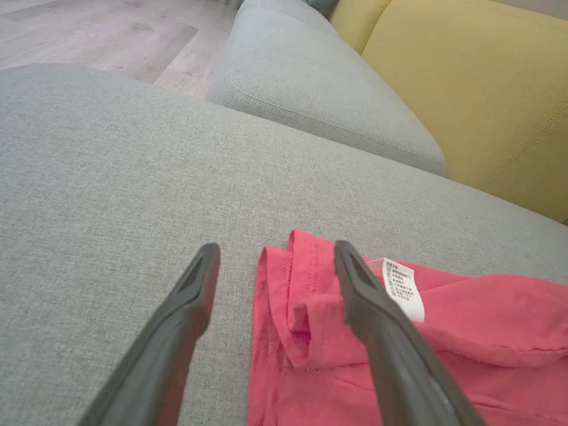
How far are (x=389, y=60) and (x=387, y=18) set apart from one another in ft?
0.92

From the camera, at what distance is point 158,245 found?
7.05 inches

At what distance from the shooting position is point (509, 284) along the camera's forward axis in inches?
9.24

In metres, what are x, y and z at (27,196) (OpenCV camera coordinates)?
(-0.162, -0.011, 0.173)

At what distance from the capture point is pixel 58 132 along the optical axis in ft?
0.75

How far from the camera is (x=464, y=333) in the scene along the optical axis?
0.20 m

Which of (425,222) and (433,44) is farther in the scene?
(433,44)

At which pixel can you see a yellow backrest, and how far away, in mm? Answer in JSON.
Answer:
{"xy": [487, 89], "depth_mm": 690}

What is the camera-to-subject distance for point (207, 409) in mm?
129

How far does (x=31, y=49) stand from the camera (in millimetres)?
1049

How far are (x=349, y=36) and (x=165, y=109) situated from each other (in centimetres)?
168.2

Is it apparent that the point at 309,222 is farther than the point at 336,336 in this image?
Yes

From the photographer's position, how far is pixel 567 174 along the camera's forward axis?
0.61 meters

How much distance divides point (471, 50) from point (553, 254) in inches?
25.25

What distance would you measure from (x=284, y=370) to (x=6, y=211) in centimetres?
18.6

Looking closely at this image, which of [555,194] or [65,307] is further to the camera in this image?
[555,194]

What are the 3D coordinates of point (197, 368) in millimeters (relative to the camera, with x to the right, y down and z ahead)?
(-43, 78, 139)

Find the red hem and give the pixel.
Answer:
[305, 308]

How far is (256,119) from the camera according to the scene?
382mm

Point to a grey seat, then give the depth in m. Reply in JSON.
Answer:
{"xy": [310, 77], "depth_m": 0.654}
